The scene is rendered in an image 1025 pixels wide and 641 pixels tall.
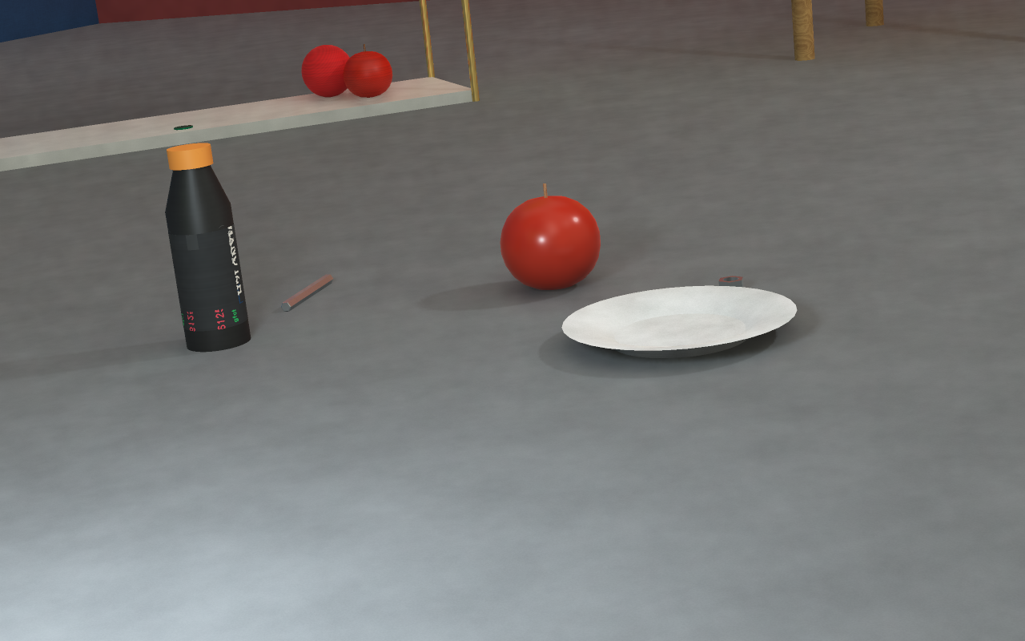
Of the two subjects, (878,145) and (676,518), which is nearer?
(676,518)

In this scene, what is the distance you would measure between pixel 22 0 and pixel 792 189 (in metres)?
3.52

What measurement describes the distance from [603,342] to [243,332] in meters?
0.28

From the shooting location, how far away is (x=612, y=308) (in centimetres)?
111.1

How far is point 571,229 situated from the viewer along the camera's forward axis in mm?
1190

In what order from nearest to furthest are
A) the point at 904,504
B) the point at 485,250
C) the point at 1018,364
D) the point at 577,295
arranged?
the point at 904,504, the point at 1018,364, the point at 577,295, the point at 485,250

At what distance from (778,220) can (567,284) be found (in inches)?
9.74

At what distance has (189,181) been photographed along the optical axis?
3.721ft

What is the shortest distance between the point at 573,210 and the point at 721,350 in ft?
0.70

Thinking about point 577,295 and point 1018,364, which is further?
point 577,295

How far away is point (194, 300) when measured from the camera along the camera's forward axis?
1.15 m

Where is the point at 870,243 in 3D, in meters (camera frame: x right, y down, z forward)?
(0.269, -0.058, 1.260)

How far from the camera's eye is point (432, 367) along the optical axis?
3.489ft

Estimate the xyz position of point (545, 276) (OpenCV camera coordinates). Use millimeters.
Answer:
(24, -31, 1197)

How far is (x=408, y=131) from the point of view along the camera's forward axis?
6.820ft

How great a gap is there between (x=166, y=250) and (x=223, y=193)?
0.39 metres

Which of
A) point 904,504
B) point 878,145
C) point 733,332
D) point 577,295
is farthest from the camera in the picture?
point 878,145

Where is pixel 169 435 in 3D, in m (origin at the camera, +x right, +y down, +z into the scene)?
(-0.202, 0.068, 0.984)

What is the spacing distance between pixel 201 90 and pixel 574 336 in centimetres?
188.3

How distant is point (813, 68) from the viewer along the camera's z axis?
2.25 metres

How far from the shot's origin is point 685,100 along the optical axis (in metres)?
2.09

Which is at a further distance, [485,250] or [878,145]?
[878,145]

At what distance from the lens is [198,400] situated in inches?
41.23
